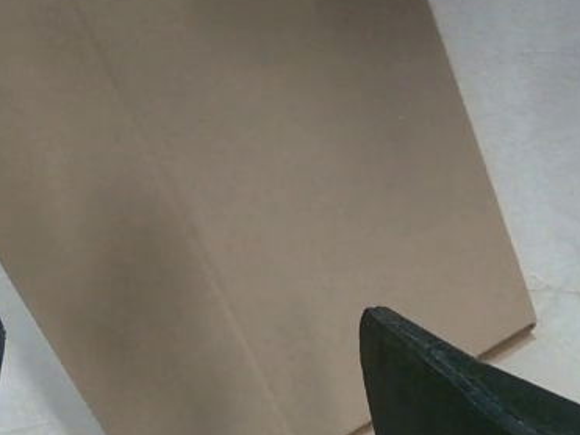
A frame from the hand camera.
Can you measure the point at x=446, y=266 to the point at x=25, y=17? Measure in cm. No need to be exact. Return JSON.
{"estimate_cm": 14}

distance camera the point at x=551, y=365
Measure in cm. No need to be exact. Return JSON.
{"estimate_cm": 31}

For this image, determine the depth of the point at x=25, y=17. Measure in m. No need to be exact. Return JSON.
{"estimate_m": 0.17}

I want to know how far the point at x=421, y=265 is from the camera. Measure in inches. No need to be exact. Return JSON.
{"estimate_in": 9}

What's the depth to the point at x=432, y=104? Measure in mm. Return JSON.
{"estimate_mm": 212}

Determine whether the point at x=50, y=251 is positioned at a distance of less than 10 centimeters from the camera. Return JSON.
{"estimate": false}

